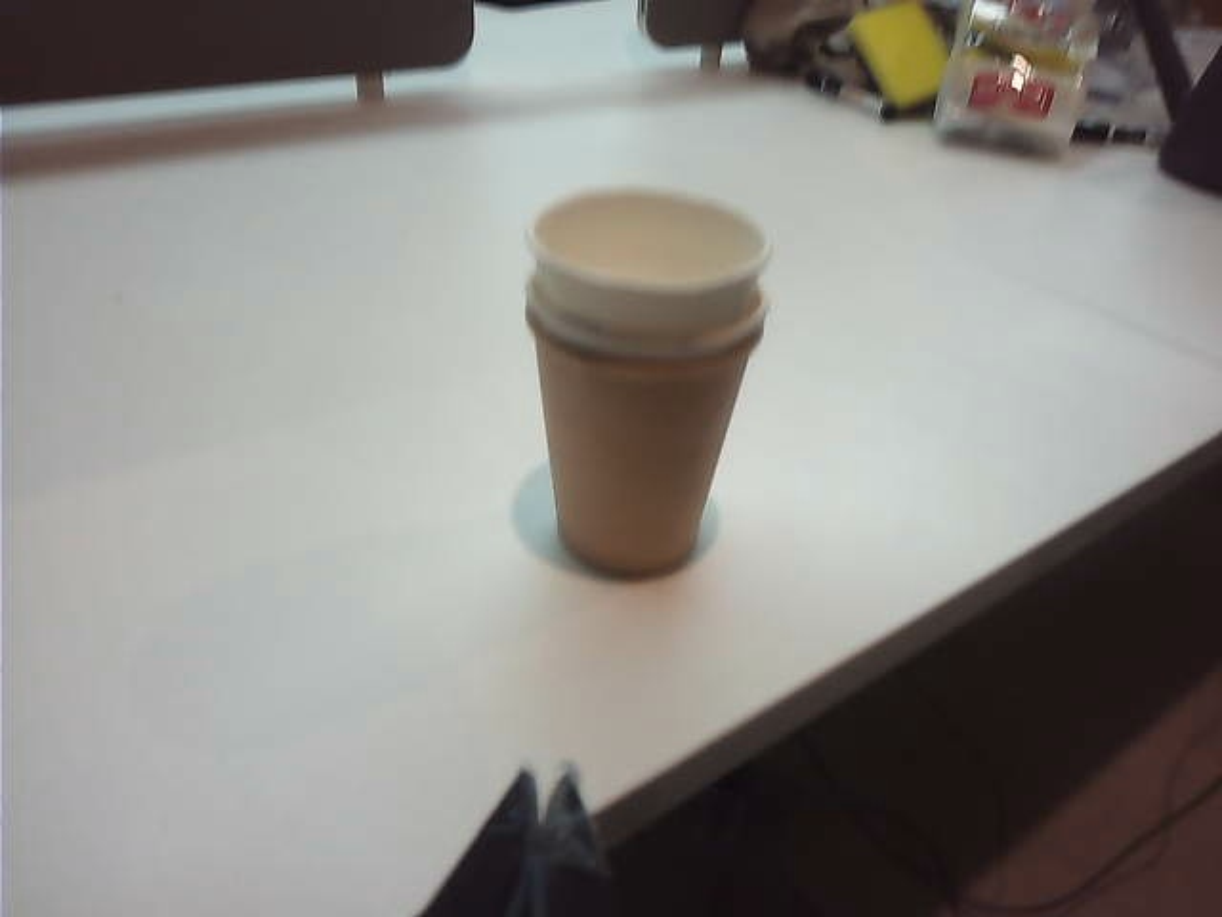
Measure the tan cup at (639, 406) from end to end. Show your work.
Real size: about 13.1 cm
Edges: (629, 574), (652, 193)
Size in pixels = sqrt((652 - 629)^2 + (574 - 193)^2) = 382 px
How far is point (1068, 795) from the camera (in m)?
1.078
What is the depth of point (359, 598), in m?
0.294
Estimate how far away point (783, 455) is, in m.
0.377
